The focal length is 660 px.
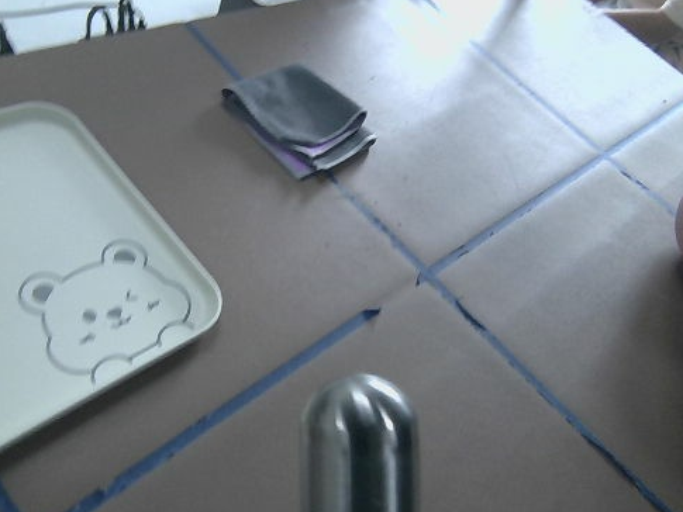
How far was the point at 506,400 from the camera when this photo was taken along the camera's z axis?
1.799ft

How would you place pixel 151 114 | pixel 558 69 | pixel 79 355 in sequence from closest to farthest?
1. pixel 79 355
2. pixel 151 114
3. pixel 558 69

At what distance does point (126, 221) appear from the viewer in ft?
1.67

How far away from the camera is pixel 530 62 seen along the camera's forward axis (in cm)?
92.4

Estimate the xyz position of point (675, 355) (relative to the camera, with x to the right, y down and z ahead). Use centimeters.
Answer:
(33.3, 10.0, 66.6)

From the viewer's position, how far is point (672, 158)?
0.92m

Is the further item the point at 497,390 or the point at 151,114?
the point at 151,114

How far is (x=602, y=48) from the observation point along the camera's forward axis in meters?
1.04

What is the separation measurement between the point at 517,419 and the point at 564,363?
9.0 cm

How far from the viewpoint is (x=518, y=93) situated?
0.86 m

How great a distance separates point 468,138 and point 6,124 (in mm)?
478

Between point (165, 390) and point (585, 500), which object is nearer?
point (165, 390)

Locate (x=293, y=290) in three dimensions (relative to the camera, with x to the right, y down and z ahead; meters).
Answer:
(-0.039, 0.028, 0.532)

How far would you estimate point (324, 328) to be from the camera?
52.1cm

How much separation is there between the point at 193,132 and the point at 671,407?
509 millimetres

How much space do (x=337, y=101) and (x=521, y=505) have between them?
418mm

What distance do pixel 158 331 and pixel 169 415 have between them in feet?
0.21

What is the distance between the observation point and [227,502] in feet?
1.34

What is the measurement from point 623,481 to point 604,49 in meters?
0.73

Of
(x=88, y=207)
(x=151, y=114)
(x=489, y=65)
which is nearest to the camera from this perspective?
(x=88, y=207)

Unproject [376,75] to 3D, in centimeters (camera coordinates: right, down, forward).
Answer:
(4.0, -20.7, 76.3)

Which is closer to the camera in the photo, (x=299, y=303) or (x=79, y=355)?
(x=79, y=355)

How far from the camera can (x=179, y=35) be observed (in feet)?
2.19
